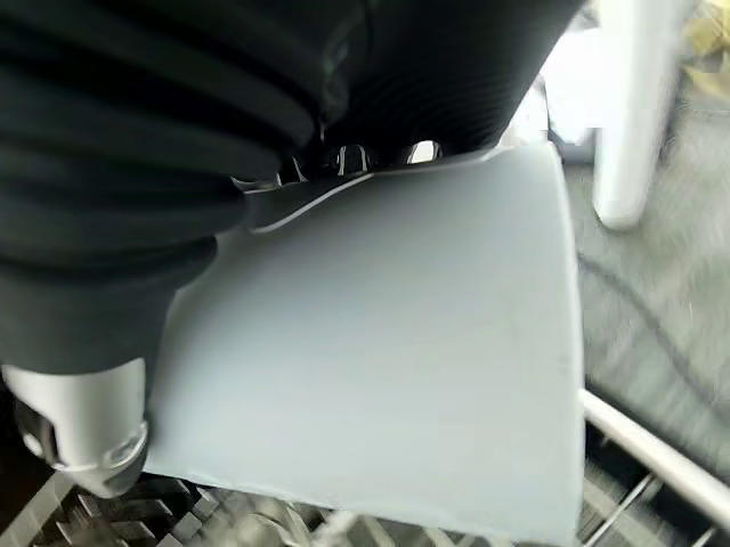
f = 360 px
is point <641, 246> nearer to camera compared to point <156, 197> no
i need the depth for point <374, 54>
[inches] Number only. 2.2
camera to point <408, 307> distance pls
[inches] Number only. 3.0
